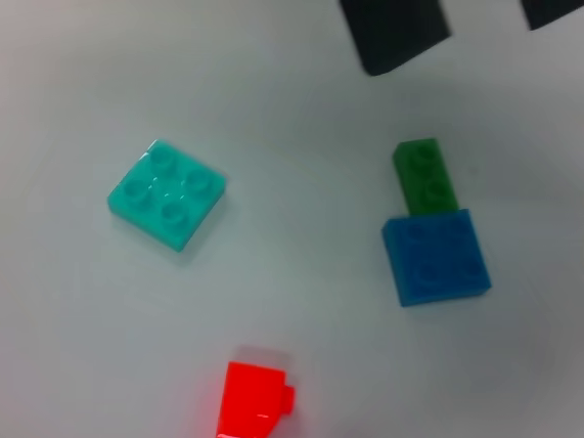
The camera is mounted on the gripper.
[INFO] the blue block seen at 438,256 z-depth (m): 0.224
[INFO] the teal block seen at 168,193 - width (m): 0.032
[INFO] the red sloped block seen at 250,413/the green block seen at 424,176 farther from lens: green block
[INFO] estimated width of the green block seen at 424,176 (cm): 1.8
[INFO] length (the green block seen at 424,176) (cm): 3.0
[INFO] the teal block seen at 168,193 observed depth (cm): 22.4
